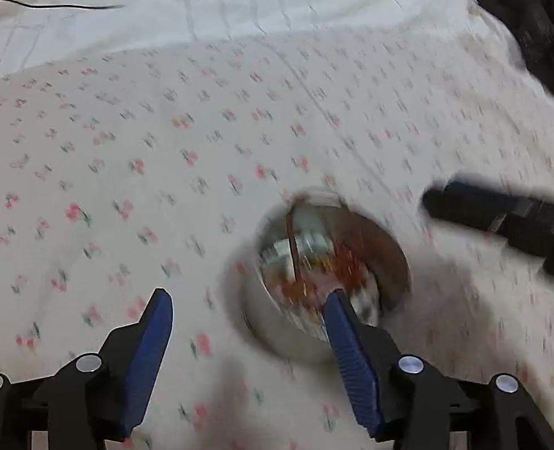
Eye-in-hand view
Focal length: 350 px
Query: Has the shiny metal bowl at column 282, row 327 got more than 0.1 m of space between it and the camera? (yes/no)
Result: Yes.
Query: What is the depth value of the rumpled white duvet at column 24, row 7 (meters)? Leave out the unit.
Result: 0.383
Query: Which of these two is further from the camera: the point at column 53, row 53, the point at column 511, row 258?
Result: point at column 53, row 53
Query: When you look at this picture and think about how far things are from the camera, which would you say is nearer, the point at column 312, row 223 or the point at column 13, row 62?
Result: point at column 312, row 223
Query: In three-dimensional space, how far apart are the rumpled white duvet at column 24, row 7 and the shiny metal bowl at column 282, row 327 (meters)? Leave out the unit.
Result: 0.637
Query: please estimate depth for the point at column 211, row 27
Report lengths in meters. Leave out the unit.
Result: 0.446
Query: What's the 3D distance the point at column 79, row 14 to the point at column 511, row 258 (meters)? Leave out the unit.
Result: 0.641
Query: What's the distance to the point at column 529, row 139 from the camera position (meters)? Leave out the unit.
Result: 0.396
